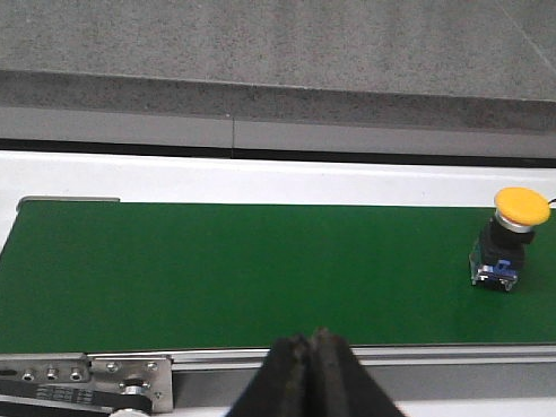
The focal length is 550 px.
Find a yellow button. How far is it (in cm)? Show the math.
Pixel: (521, 206)
Endpoints: (496, 206), (548, 206)
Size in the image = 548 − 496 = 52 px
Physical size ≈ 3.7 cm
Distance from the camera = focal length × physical size / size in the image = 550 × 3.7 / 52 = 39.1 cm
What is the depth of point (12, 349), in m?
0.350
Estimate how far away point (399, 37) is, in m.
0.690
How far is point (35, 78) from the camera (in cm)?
54.8
